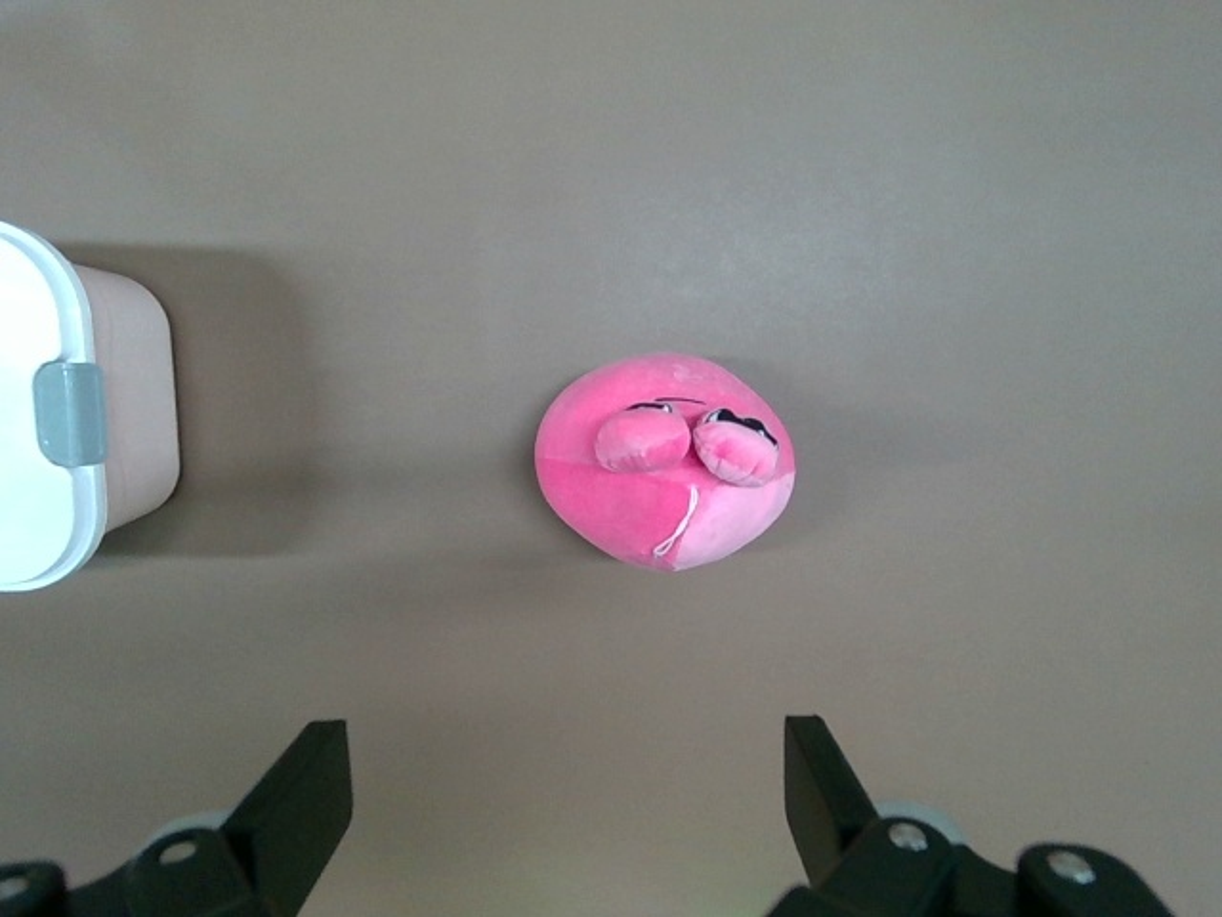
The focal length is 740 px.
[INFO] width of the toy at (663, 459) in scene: 0.16 m
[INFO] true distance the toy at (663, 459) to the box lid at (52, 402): 0.37 m
